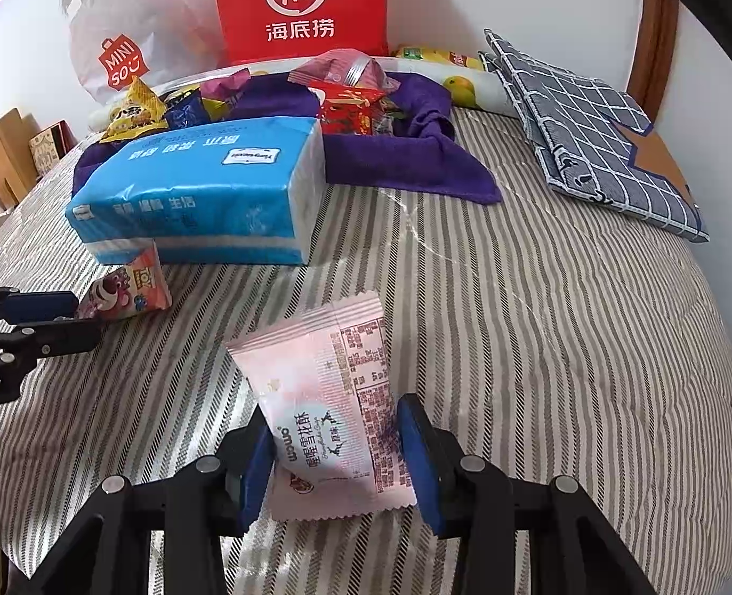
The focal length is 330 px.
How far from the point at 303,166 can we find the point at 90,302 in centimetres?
13.7

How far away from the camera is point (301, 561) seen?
92 millimetres

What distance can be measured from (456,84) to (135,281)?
389 mm

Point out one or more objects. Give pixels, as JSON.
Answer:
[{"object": "white shopping bag", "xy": [126, 50]}, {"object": "red paper bag", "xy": [302, 7]}]

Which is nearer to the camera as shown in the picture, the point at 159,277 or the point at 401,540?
the point at 401,540

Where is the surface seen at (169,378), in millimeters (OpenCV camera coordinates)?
(-94, 38, 134)

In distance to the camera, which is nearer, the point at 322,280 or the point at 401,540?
the point at 401,540

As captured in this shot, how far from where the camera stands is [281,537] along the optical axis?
0.319ft

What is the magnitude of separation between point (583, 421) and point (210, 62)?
0.598m

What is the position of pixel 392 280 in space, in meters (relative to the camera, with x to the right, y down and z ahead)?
(0.014, -0.009, 0.175)

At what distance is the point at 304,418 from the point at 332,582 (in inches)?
2.71

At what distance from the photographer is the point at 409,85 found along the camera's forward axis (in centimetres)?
31.5

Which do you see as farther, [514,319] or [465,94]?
[465,94]

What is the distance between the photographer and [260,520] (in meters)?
0.101

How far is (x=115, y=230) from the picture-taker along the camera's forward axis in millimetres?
150

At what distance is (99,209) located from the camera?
0.137 meters

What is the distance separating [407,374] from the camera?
141mm

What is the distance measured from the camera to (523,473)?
114 mm
